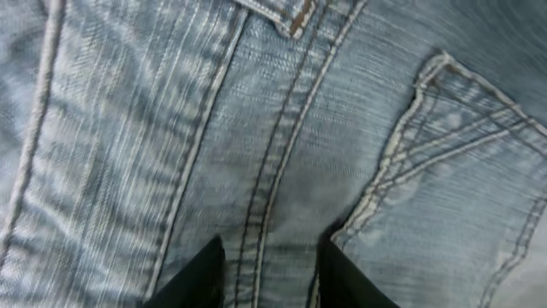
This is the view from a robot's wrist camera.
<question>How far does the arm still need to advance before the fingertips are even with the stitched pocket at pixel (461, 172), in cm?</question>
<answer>approximately 3.7 centimetres</answer>
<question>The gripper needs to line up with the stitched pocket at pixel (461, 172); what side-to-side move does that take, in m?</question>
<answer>0.085 metres to the right</answer>
